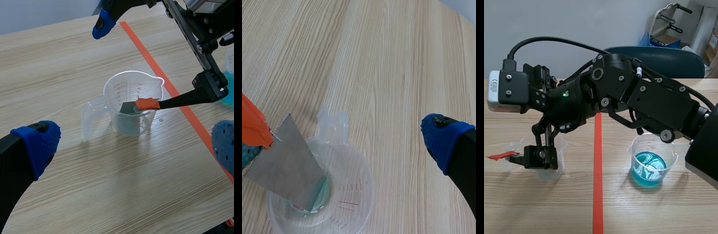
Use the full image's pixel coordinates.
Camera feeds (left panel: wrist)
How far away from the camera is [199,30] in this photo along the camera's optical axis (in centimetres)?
19.3

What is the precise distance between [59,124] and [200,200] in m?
0.276

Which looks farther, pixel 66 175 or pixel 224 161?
pixel 66 175

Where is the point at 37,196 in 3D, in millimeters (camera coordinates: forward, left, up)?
(296, 124, -123)

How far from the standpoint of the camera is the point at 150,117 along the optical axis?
1.027 feet

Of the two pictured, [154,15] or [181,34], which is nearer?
[181,34]

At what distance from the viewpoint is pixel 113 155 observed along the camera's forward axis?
332 millimetres

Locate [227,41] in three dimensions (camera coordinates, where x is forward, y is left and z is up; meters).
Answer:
(0.193, -0.113, 0.077)

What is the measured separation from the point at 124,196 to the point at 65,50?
0.380 m

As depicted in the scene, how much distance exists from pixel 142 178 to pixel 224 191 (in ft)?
0.432

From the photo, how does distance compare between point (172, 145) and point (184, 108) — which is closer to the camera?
point (172, 145)

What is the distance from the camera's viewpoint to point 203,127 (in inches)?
14.23

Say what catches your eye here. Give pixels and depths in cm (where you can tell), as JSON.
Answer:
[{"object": "grey metal sheet", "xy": [128, 107], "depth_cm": 29.1}, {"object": "clear measuring beaker", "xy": [115, 93]}]

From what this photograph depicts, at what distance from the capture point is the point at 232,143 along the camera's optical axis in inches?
3.66

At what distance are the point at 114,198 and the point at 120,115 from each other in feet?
0.423

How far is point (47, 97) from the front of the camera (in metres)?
0.405

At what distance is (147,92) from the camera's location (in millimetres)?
340

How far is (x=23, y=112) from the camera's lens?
38.6 cm
